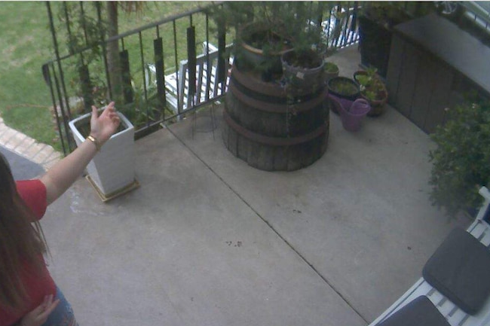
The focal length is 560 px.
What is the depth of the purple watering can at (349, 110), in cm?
371.5
